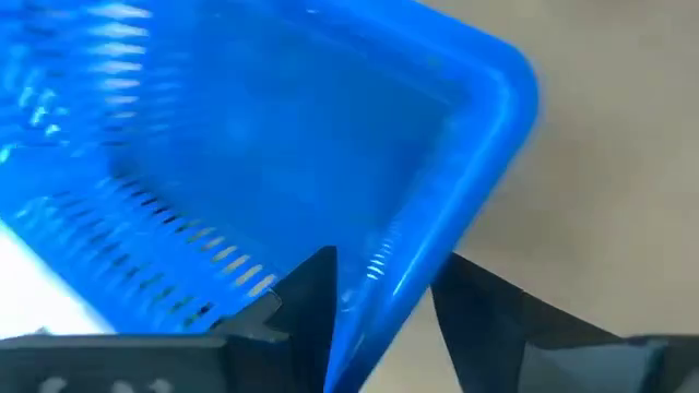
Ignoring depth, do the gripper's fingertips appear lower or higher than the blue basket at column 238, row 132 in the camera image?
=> Lower.
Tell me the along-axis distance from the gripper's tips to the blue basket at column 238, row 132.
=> About 4.6 cm.
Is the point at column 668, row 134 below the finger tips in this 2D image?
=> No.
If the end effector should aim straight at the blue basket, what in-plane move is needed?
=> Left: 5.6 cm; up: 3.2 cm.
